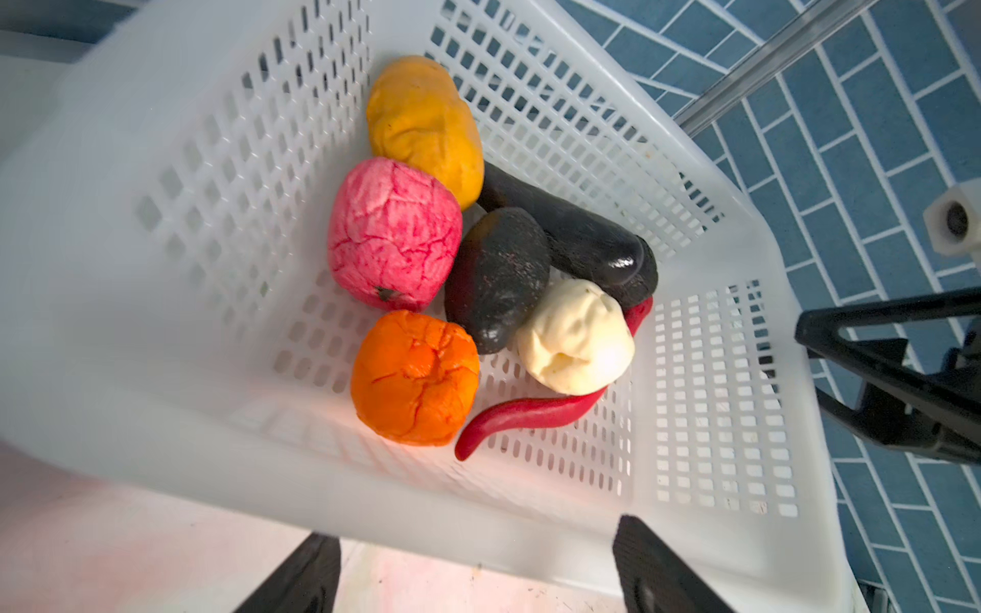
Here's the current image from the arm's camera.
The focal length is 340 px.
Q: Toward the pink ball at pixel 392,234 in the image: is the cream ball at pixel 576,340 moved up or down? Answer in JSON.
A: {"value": "up"}
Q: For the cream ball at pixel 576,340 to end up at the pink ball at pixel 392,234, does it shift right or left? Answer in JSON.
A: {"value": "left"}
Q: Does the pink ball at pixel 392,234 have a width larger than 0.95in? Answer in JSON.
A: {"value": true}
